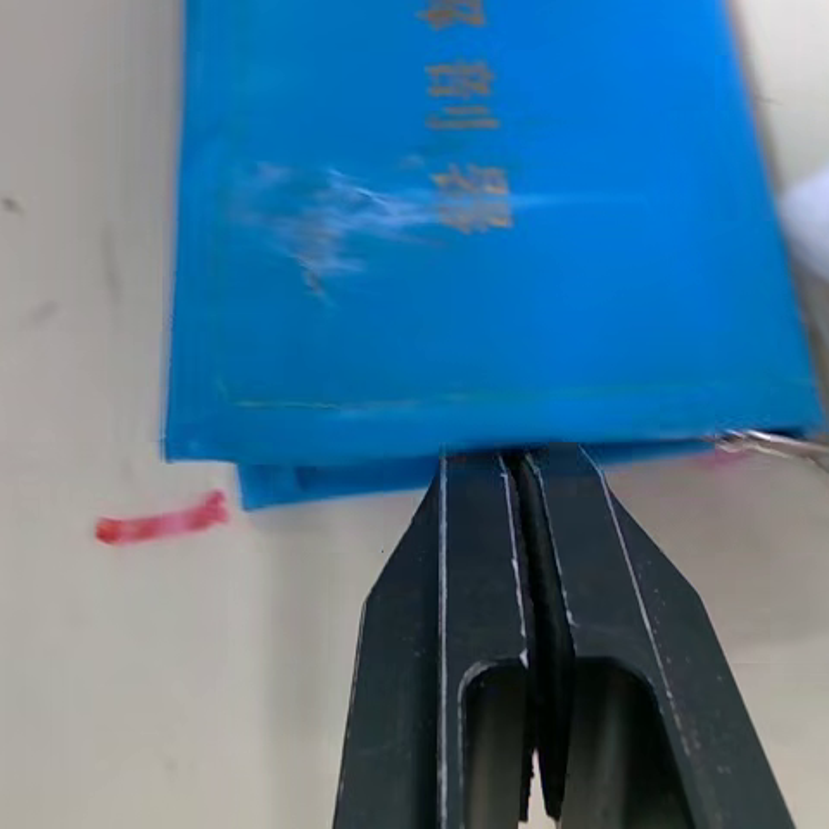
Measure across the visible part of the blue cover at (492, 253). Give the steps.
True size ≈ 9.1 cm
Endpoints: (180, 253), (783, 253)
Size in pixels = 783 − 180 = 603 px
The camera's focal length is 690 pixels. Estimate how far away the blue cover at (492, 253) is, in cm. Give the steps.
Distance = focal length × true size / size in pixels = 690 × 9.1 / 603 = 10.4 cm
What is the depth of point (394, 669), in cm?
5.8
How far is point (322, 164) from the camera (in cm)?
10.3
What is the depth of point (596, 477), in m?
0.084
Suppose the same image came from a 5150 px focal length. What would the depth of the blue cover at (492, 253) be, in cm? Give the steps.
Distance = focal length × true size / size in pixels = 5150 × 9.1 / 603 = 77.7 cm
